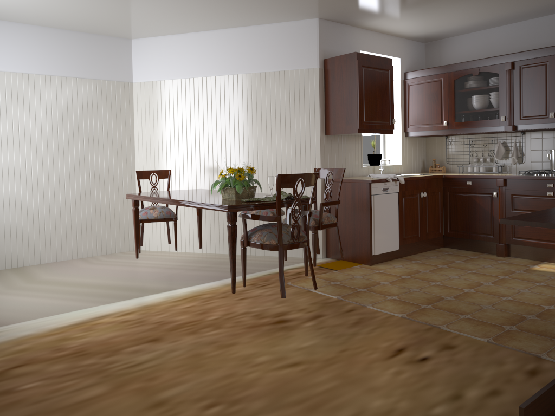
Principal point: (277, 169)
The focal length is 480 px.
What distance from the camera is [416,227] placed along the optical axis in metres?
4.96

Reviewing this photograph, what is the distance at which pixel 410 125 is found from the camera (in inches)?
225

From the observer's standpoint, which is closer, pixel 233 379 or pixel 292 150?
pixel 233 379

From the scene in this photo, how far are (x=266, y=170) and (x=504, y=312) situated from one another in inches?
106

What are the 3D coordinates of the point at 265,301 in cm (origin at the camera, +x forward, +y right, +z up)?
(348, -8, -96)

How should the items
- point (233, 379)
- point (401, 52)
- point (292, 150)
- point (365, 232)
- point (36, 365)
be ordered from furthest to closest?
point (401, 52) > point (292, 150) > point (365, 232) > point (36, 365) > point (233, 379)

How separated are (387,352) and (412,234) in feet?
8.31

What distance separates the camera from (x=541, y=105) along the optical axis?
180 inches

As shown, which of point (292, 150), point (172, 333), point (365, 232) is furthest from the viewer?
point (292, 150)

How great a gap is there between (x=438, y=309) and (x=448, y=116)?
9.03 feet

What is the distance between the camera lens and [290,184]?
2875 mm

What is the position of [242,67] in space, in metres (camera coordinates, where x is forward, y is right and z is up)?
(5.13, -0.37, 1.09)

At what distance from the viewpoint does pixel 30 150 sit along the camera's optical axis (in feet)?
16.0

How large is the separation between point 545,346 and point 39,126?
4.74 metres

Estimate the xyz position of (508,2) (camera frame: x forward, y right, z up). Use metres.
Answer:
(4.48, 2.16, 1.57)

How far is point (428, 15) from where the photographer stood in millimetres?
4845

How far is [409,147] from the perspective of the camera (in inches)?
231

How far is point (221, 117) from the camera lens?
5.21 meters

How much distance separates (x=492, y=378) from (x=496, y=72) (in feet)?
11.6

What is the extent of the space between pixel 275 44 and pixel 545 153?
9.97 feet

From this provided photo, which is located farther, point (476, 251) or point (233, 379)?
point (476, 251)

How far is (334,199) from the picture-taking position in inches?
190

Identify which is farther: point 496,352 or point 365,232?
point 365,232
